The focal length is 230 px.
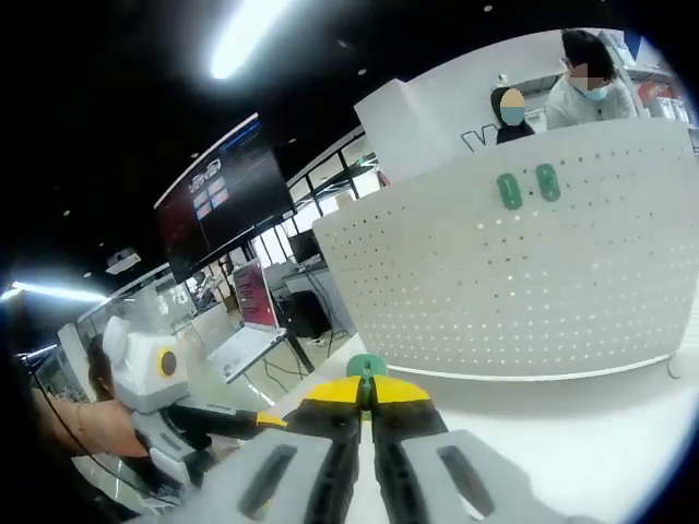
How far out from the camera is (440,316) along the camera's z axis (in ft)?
1.187

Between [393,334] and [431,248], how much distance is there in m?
0.211

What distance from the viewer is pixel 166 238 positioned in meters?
0.656

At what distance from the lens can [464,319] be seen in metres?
0.335

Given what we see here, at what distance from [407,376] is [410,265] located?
0.259 meters

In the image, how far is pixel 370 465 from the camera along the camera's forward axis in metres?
0.268

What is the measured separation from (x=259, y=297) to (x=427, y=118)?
268.9 centimetres

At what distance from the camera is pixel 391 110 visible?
236.6 centimetres

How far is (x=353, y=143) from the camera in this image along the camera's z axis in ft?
12.436

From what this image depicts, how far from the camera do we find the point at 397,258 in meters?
0.370

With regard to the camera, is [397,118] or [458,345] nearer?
[458,345]

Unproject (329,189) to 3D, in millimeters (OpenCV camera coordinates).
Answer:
(-715, -1637, 4599)

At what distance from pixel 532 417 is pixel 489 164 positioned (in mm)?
365

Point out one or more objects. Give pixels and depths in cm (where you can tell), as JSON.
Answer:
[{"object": "green hook", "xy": [367, 368]}, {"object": "white pegboard", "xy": [524, 273], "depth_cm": 24.9}]

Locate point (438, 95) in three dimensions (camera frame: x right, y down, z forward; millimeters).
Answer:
(896, -2064, 2091)

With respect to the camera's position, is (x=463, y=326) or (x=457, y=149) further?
(x=457, y=149)

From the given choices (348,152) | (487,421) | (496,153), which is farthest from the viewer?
(348,152)

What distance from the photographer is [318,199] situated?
488.3 cm
